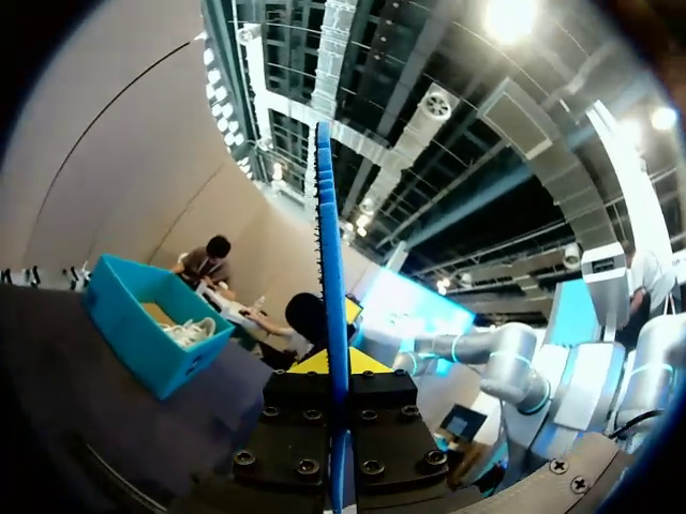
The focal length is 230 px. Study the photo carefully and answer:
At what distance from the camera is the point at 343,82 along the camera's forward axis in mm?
4685

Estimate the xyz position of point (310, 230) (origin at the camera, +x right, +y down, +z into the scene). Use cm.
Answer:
(-35.3, -36.4, 257.7)

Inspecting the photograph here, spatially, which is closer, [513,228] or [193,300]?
[193,300]

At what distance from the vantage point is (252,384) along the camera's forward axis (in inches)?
24.90

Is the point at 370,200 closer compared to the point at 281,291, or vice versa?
the point at 281,291

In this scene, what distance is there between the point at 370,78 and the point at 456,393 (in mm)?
6724

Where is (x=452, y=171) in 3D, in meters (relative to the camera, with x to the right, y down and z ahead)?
(3.120, -2.529, 5.424)

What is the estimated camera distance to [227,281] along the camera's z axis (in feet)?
6.253

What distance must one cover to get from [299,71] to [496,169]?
232.88 inches

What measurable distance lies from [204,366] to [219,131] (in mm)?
2080

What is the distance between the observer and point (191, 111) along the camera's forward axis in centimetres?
120.1

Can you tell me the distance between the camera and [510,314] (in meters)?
6.798

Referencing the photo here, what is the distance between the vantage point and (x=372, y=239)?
889.4 cm

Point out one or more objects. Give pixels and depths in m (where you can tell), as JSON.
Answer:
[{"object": "insole", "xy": [329, 268]}, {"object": "teal box", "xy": [151, 333], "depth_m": 0.281}]

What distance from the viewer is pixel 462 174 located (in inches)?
205.20

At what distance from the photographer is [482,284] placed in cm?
718.6

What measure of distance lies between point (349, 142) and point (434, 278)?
6.000 meters

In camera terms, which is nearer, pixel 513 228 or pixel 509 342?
pixel 509 342
